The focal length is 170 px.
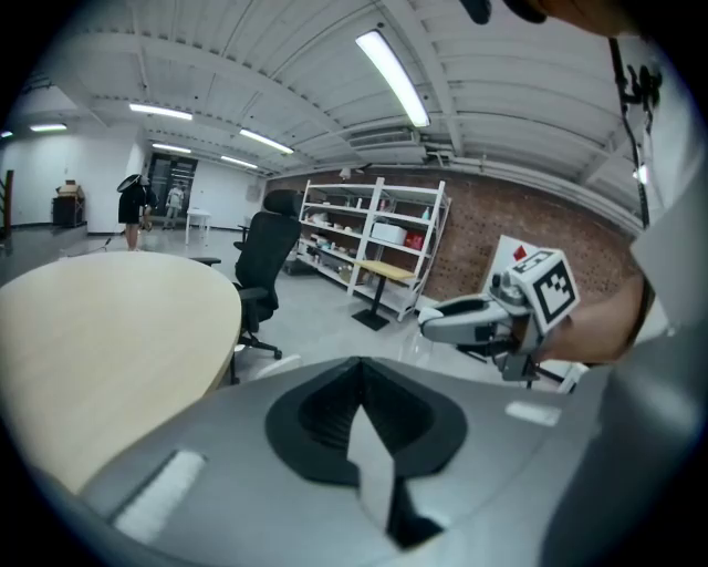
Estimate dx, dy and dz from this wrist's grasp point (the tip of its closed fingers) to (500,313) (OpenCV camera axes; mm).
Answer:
(165, -10, 48)

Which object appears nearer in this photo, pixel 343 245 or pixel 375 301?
pixel 375 301

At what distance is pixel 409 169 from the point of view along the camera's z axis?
8.641 ft

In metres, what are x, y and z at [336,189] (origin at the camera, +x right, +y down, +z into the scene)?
(-0.361, -1.775, 3.132)

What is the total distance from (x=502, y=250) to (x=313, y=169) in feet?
15.426

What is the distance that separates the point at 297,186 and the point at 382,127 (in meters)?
3.374

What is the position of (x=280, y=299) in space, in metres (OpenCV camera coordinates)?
(-0.931, 0.277, 1.975)

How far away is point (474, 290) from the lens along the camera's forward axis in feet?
7.149

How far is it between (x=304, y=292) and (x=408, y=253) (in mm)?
1827

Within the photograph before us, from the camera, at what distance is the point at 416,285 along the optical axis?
2.452 meters

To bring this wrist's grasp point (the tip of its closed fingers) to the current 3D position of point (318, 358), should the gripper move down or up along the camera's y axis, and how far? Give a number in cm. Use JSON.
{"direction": "down", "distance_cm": 59.3}

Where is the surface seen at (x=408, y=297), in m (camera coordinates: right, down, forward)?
(0.732, 0.269, 2.182)

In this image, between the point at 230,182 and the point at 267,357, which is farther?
the point at 230,182

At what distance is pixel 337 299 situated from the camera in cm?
245.0

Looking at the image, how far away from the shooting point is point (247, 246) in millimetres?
1048

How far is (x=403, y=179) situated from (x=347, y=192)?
1.111 metres

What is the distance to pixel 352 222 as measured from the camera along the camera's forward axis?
3.424 meters

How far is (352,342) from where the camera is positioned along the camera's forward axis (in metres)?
1.550

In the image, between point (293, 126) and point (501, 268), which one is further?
point (293, 126)

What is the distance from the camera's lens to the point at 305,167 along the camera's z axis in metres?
4.385

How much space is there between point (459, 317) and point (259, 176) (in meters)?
7.274

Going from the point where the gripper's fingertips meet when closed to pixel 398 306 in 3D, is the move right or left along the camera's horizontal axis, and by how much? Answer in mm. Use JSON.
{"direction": "right", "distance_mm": 636}

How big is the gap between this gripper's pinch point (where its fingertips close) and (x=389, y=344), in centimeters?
173.5

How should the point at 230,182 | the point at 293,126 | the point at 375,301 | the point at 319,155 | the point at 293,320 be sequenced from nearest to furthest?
the point at 293,320
the point at 375,301
the point at 293,126
the point at 319,155
the point at 230,182

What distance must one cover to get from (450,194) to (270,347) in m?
3.054

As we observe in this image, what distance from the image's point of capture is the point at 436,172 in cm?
236.3

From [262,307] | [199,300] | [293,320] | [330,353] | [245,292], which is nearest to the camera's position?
[199,300]
